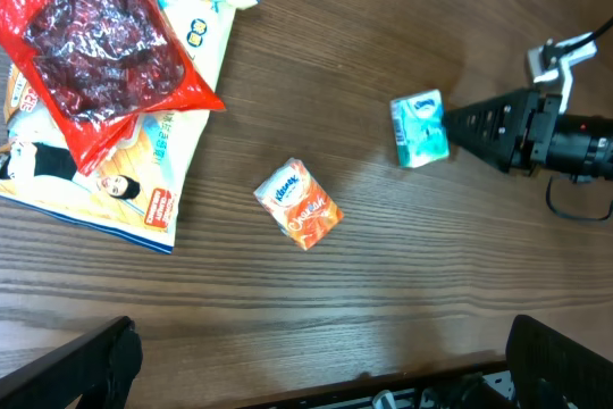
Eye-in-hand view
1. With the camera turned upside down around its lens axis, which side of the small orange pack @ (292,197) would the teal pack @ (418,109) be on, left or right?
left
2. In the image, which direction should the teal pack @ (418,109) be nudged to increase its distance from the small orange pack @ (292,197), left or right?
right
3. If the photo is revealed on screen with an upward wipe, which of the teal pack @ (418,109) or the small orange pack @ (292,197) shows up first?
the small orange pack
